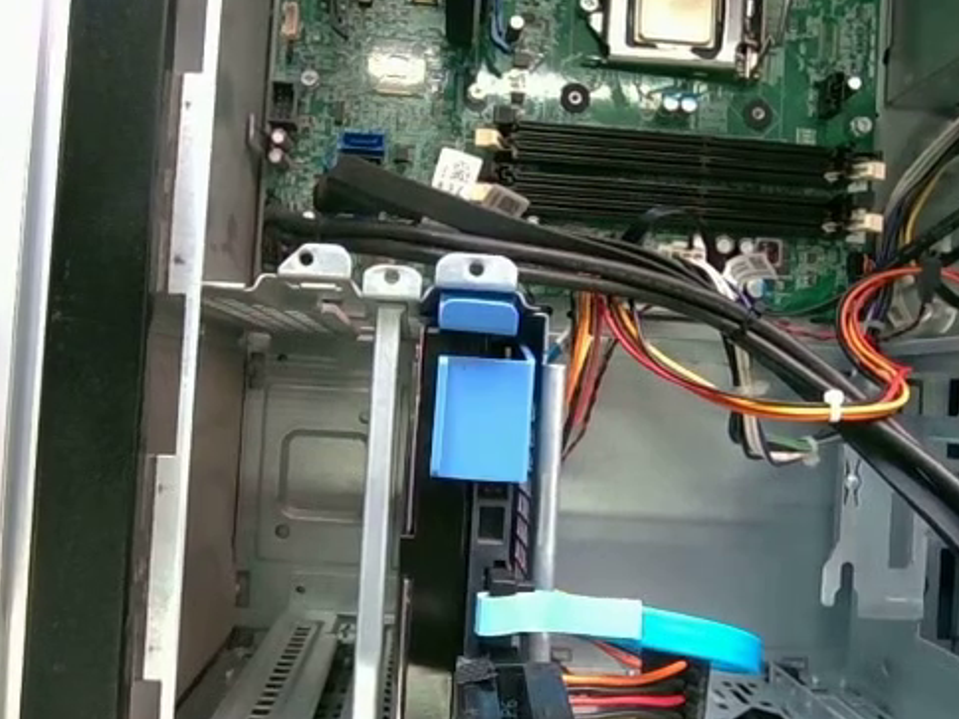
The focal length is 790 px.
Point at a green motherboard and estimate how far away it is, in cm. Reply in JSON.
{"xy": [365, 58], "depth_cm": 30.8}
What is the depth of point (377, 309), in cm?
17.1
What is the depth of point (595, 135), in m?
0.308
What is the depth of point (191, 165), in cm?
15.5
